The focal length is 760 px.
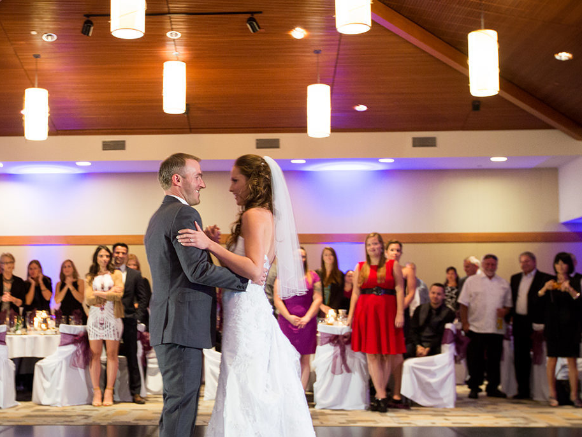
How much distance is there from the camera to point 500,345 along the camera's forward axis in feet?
26.5

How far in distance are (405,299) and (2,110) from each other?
20.4 ft

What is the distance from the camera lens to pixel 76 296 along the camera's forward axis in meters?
8.30

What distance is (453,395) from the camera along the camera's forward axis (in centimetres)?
712

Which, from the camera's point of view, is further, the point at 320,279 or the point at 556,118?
the point at 556,118

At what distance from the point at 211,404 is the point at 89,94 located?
485 cm

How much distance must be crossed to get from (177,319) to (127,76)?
280 inches

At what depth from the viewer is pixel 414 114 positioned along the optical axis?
1050cm

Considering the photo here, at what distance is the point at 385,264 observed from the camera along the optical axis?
675 centimetres

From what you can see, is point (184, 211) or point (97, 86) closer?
point (184, 211)

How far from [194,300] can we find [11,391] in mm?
4477

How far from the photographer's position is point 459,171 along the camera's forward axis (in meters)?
11.9

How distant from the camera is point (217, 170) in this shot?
11498 mm

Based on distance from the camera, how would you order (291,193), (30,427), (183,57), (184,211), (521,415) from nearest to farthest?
(184,211) → (30,427) → (521,415) → (183,57) → (291,193)

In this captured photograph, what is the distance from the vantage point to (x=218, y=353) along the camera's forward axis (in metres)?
7.34

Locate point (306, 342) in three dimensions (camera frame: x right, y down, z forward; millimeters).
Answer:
(135, 1111, 6821)

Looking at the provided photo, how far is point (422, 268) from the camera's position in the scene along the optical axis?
11.7m

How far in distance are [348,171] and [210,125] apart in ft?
7.86

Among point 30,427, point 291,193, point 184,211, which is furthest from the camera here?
point 291,193

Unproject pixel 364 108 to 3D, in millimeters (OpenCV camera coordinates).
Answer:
(970, -1454, 10301)

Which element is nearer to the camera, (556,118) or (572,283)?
(572,283)

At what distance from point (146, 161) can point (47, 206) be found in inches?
80.7

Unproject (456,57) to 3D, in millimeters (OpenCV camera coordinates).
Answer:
(1931, -1883, 9234)
